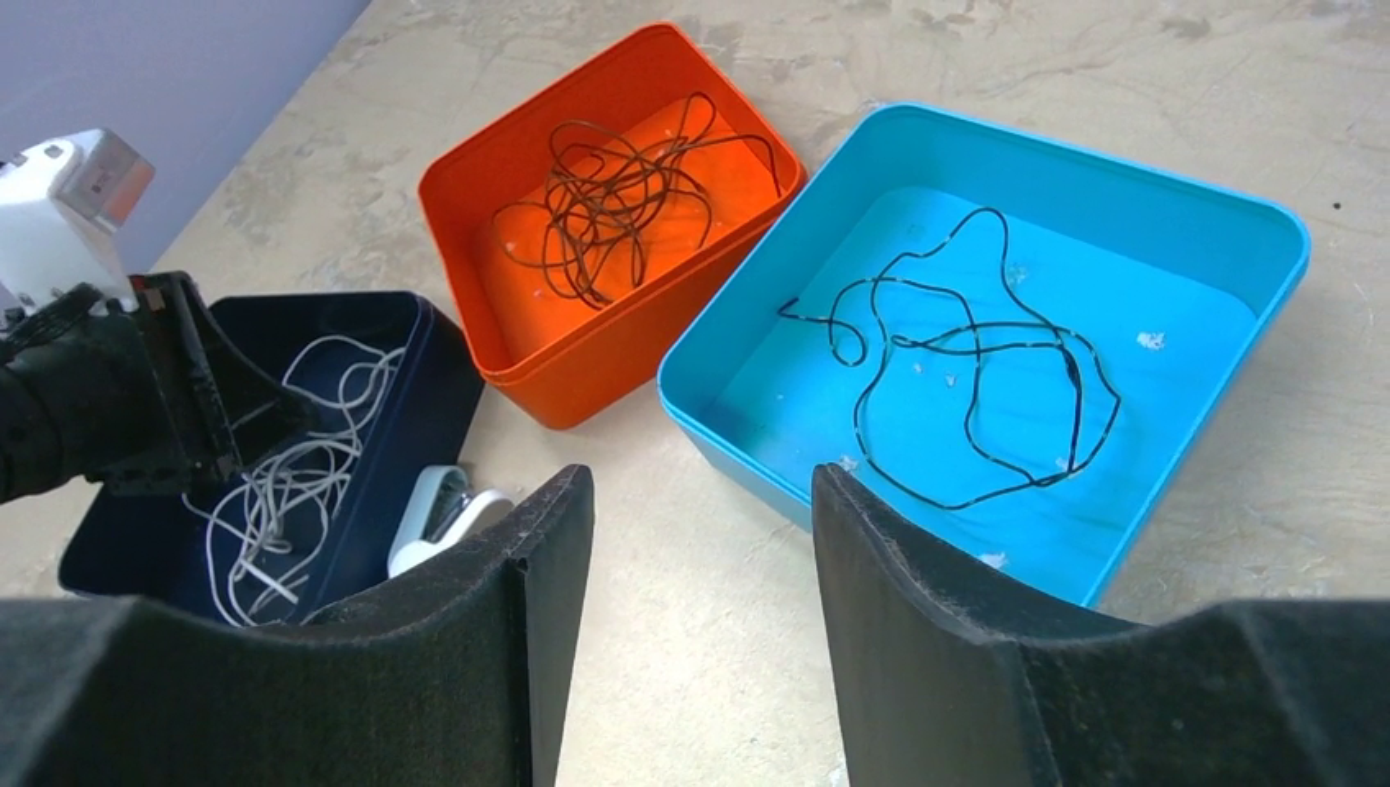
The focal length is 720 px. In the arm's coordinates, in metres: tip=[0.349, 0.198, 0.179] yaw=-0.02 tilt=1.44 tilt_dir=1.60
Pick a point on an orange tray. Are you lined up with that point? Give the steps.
Orange tray: pixel (563, 353)
Going straight down, the gripper lands at: (843, 645)
Offset right in the image ≈ -0.109 m
Offset up in the image ≈ 0.128 m
Image right, in the arm's axes = (cos(yaw), sin(yaw)) = (cos(-0.02), sin(-0.02)) = (1.000, -0.020)
Image up, in the arm's axes = (-sin(yaw), cos(yaw)) = (0.020, 1.000)
Move = offset right · image right + offset up · image up = -0.109 · (1.000, -0.020) + 0.128 · (0.020, 1.000) = (-0.106, 0.130) m
New position = tip + move = (0.349, 0.198) + (-0.106, 0.130) = (0.243, 0.328) m
Distance to move = √((-0.106)² + 0.130²) = 0.168 m
Lined up (within 0.02 m)? 0.168 ≥ 0.02, so no
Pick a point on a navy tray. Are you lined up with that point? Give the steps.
Navy tray: pixel (131, 556)
Going straight down, the gripper lands at: (843, 645)
Offset right in the image ≈ -0.392 m
Offset up in the image ≈ 0.067 m
Image right, in the arm's axes = (cos(yaw), sin(yaw)) = (cos(-0.02), sin(-0.02)) = (1.000, -0.020)
Image up, in the arm's axes = (-sin(yaw), cos(yaw)) = (0.020, 1.000)
Move = offset right · image right + offset up · image up = -0.392 · (1.000, -0.020) + 0.067 · (0.020, 1.000) = (-0.391, 0.075) m
New position = tip + move = (0.349, 0.198) + (-0.391, 0.075) = (-0.042, 0.273) m
Distance to move = √((-0.391)² + 0.075²) = 0.398 m
Lined up (within 0.02 m)? 0.398 ≥ 0.02, so no
